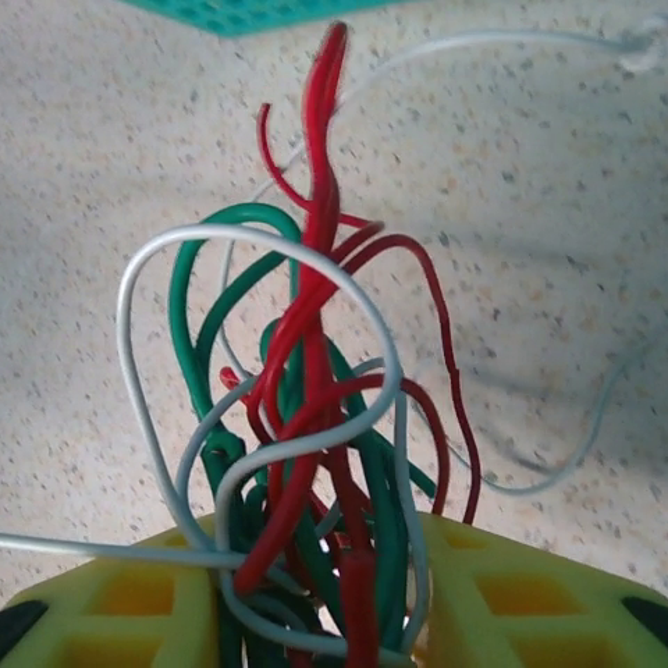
Along the gripper's forward direction, how far do the fingertips have left to the knot at pixel (661,35)?
A) 6 cm B) 10 cm
B
tool tip to the teal basket at pixel (247,21), distance please
A) 19 cm B) 12 cm
A
Operator check: the knot at pixel (661,35) left or right of TCP?
A) right B) left
A
